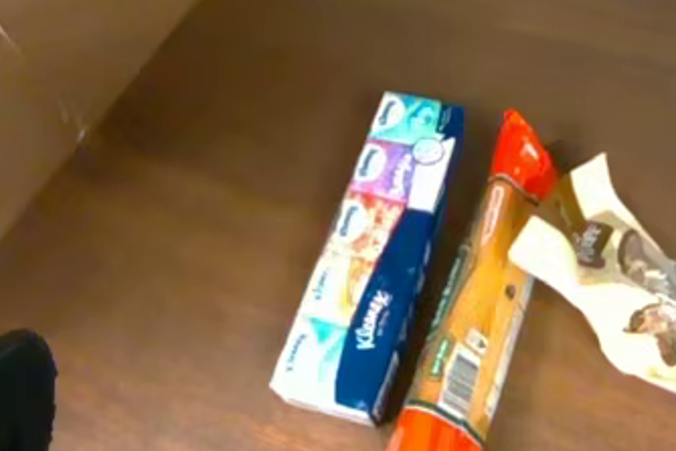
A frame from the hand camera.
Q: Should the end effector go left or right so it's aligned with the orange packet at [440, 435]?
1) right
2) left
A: 1
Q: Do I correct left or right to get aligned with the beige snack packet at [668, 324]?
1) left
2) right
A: 2
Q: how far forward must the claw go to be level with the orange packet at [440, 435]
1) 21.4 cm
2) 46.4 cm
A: 1
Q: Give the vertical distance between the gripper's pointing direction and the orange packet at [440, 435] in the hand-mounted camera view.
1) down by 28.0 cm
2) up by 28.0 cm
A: 1
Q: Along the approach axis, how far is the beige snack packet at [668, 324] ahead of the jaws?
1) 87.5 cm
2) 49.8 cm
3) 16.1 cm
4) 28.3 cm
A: 4
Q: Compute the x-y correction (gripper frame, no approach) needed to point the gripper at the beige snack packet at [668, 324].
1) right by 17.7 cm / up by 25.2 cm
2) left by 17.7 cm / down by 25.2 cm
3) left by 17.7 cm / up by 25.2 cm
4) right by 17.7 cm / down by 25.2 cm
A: 4
